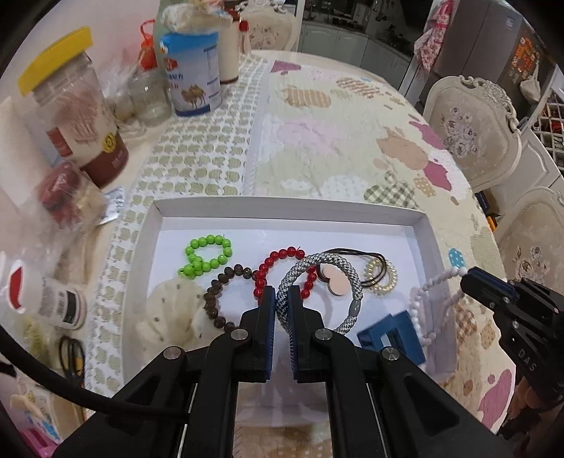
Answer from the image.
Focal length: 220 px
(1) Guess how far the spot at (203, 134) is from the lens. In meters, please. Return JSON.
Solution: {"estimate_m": 0.310}
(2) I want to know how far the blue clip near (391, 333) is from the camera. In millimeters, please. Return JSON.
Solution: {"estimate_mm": 172}
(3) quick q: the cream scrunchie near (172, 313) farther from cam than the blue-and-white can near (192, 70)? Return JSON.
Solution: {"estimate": false}
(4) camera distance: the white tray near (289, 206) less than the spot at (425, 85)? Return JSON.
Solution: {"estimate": true}
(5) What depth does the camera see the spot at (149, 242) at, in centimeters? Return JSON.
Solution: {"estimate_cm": 20.4}
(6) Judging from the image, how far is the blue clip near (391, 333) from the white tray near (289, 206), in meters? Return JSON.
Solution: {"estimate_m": 0.166}
